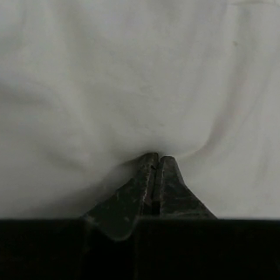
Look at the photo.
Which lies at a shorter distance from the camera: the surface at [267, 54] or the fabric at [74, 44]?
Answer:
fabric at [74, 44]
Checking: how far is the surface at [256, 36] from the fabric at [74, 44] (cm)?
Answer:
9.8
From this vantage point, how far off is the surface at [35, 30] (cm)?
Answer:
12.9
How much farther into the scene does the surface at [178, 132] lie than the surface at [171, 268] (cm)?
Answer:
12.2
